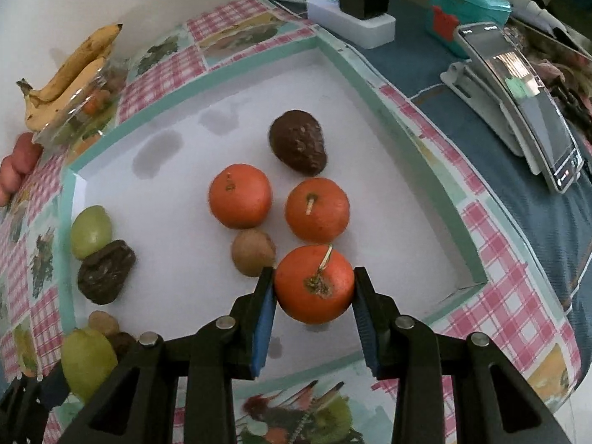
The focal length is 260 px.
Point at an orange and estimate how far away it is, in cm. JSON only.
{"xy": [239, 194], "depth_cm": 13.9}
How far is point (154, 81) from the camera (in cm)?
25.6
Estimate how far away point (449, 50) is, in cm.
22.4
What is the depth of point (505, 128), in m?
0.169
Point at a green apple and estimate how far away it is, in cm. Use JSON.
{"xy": [92, 225], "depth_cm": 14.9}
